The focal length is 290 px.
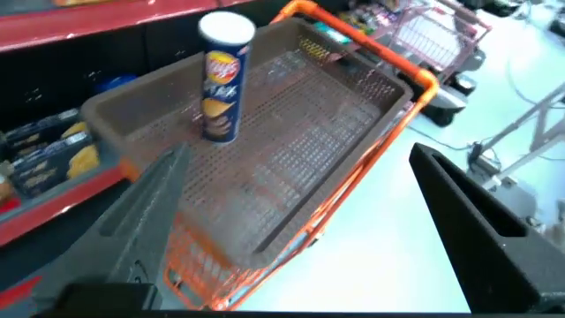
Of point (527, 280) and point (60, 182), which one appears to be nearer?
point (527, 280)

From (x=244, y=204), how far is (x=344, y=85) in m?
0.389

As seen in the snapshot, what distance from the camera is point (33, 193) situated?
615 millimetres

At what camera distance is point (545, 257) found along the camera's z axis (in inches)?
2.69

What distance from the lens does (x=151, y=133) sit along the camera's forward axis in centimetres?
47.1

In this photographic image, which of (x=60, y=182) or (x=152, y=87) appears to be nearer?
(x=152, y=87)

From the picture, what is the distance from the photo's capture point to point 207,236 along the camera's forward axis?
34.1 cm

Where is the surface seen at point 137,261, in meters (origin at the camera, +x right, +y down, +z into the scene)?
(-0.037, 0.027, 0.075)

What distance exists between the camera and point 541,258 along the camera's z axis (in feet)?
0.223

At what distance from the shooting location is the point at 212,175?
1.520ft

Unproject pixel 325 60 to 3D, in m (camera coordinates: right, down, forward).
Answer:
(0.104, -0.226, 0.664)

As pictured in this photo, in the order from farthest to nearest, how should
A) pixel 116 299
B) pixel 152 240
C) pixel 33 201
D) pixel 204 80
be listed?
pixel 33 201, pixel 204 80, pixel 152 240, pixel 116 299

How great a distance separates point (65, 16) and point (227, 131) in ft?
0.933

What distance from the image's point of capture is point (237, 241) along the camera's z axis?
413mm

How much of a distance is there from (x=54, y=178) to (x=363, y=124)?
684 mm

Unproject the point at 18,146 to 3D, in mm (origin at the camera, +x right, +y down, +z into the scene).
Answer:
(-538, -25, 586)

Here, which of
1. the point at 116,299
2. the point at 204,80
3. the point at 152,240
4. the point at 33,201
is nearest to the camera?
the point at 116,299

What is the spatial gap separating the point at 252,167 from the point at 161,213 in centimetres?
40.2

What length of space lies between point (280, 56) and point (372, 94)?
231 millimetres

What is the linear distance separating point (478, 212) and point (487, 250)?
0.011m

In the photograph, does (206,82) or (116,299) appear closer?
(116,299)

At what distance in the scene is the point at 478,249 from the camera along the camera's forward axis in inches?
3.09

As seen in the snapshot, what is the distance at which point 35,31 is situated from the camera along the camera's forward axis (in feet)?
1.310
